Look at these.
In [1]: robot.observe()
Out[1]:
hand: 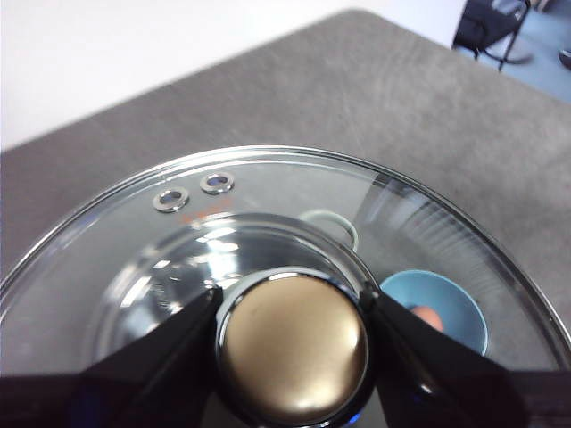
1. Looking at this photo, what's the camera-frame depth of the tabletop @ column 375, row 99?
76.1 centimeters
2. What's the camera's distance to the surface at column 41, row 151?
63.8 centimeters
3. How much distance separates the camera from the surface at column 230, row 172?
20.0 centimeters
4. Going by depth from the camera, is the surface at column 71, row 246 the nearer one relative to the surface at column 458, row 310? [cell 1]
yes
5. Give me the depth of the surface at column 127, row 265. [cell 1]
17.0 centimeters
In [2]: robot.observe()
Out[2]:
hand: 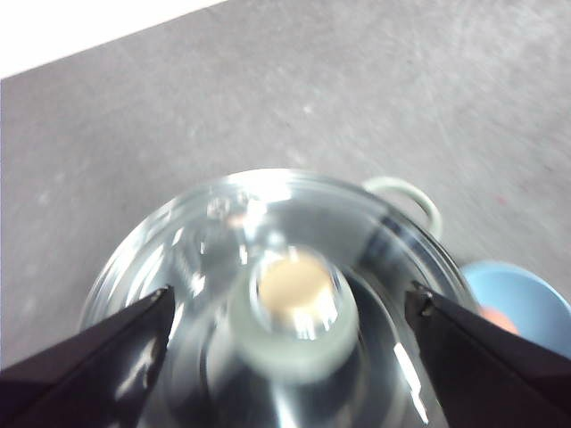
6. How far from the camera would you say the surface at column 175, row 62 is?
58.2 centimeters
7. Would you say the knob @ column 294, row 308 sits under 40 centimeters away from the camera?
yes
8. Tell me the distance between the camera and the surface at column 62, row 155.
48.3 centimeters
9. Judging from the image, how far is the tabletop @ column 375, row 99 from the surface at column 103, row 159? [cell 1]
48.5 centimeters
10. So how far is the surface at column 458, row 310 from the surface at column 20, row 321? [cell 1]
41.1 centimeters
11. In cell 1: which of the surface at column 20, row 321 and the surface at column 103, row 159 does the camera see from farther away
the surface at column 103, row 159
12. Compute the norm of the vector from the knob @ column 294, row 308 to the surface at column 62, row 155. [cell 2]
41.3 centimeters
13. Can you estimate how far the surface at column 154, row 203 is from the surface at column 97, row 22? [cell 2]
31.4 centimeters
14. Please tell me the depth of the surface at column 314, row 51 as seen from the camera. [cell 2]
61.0 centimeters
